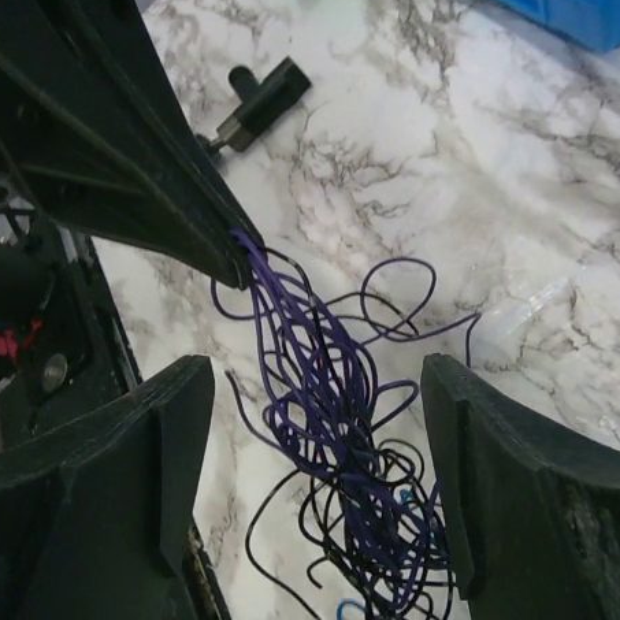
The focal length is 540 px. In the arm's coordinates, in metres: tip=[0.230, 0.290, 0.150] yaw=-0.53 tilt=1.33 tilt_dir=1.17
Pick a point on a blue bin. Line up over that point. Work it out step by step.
Blue bin: pixel (596, 3)
Spot straight below the gripper: (317, 365)
Gap right in the image ≈ 0.100 m
Gap up in the image ≈ 0.172 m
Image right, in the arm's axes = (cos(yaw), sin(yaw)) = (cos(-0.53), sin(-0.53)) = (0.863, -0.506)
Image up, in the arm's axes = (-sin(yaw), cos(yaw)) = (0.506, 0.863)
Move = gap right · image right + gap up · image up = 0.100 · (0.863, -0.506) + 0.172 · (0.506, 0.863) = (0.173, 0.098) m
Goal = tip + move = (0.230, 0.290) + (0.173, 0.098) = (0.403, 0.388) m
Distance to move = √(0.173² + 0.098²) = 0.199 m
Lined up already (within 0.02 m)? 0.199 ≥ 0.02, so no
